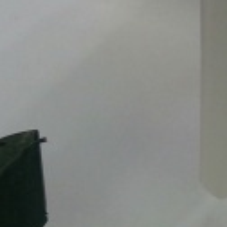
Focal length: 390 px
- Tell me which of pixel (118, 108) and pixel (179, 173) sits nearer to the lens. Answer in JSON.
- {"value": "pixel (179, 173)"}
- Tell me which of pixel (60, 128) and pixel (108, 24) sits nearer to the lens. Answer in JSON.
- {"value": "pixel (60, 128)"}
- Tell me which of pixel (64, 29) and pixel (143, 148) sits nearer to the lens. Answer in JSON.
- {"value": "pixel (143, 148)"}
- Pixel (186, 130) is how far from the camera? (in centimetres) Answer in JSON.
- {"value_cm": 21.6}
